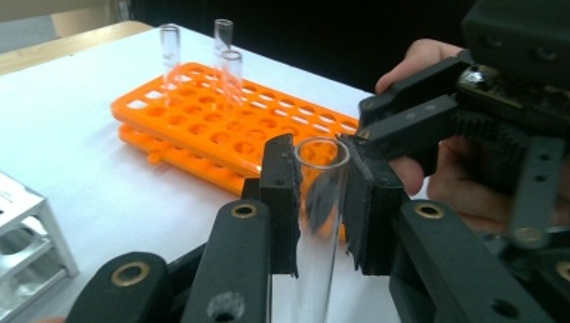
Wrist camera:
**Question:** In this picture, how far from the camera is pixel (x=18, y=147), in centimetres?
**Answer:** It's about 29.5 centimetres away.

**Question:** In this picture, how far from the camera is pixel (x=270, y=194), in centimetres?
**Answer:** It's about 8.0 centimetres away.

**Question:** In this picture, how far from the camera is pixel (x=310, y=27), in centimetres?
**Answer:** It's about 110.0 centimetres away.

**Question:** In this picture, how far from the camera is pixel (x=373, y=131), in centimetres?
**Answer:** It's about 15.2 centimetres away.

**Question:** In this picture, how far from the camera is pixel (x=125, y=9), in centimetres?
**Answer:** It's about 156.7 centimetres away.

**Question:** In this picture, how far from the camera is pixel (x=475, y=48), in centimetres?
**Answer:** It's about 13.2 centimetres away.

